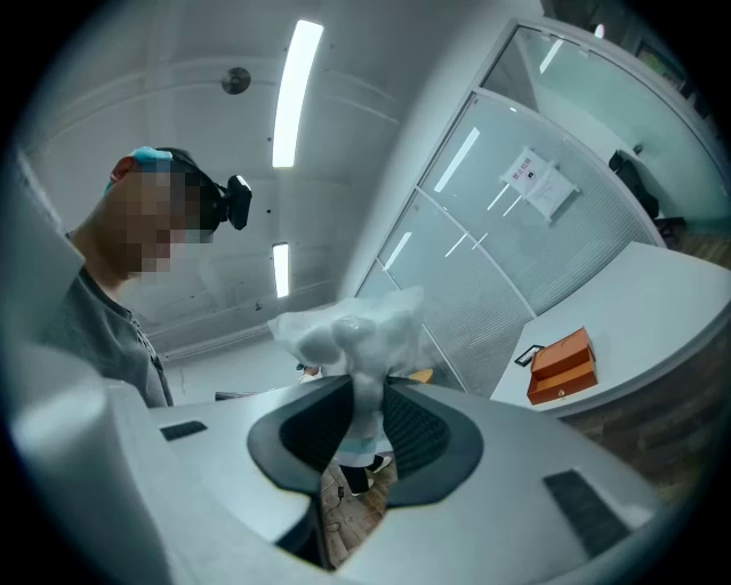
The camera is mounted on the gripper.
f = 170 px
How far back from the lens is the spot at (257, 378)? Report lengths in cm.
288.6 cm

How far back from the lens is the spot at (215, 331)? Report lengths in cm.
313.4 cm

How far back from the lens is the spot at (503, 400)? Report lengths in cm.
53.3 cm

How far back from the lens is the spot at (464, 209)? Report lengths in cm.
130.7 cm

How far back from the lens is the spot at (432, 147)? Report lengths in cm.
131.9 cm

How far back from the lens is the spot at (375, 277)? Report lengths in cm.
257.0 cm

